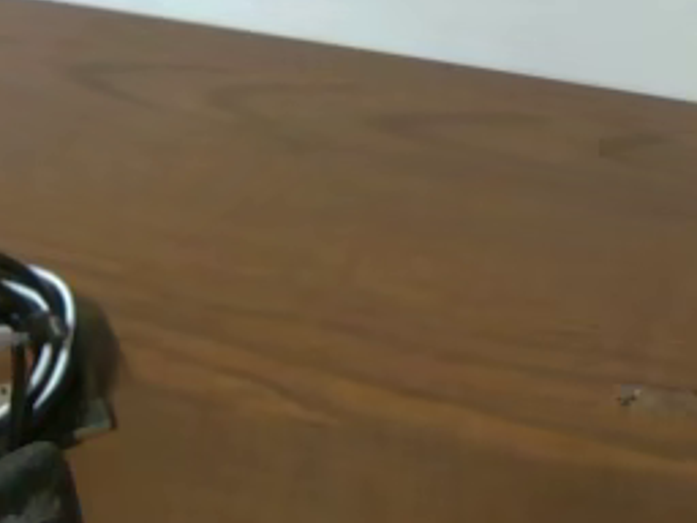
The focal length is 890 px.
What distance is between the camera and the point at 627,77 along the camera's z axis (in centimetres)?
56.6

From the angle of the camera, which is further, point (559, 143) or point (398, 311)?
point (559, 143)

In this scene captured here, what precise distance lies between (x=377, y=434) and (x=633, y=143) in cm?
28.4

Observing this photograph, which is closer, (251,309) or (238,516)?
(238,516)

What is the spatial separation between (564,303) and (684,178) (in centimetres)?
15.1

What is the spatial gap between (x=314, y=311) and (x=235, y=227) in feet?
0.25

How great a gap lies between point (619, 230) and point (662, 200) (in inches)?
1.81

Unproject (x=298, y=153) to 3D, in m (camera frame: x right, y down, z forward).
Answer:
(-0.026, -0.060, 0.499)

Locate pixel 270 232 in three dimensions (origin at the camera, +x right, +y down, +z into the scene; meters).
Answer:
(-0.035, -0.014, 0.436)

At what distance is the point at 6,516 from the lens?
0.09 m

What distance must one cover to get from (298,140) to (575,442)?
26.0 cm

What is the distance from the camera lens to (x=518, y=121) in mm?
541

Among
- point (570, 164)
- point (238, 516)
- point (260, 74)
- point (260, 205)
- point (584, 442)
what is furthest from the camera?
point (260, 74)

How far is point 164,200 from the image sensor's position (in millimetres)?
460

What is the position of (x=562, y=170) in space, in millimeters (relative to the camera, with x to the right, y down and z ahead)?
(122, -52, 490)

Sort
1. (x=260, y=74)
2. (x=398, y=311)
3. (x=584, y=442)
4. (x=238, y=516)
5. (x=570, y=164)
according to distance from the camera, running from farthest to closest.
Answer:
(x=260, y=74) > (x=570, y=164) > (x=398, y=311) > (x=584, y=442) > (x=238, y=516)

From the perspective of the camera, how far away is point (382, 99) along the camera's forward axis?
0.56 meters

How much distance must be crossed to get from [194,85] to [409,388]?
0.30 metres

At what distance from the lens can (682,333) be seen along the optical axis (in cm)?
37.2

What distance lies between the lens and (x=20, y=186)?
1.538ft

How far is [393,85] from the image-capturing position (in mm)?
577

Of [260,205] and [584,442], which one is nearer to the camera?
[584,442]

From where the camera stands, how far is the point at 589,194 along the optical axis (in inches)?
18.40
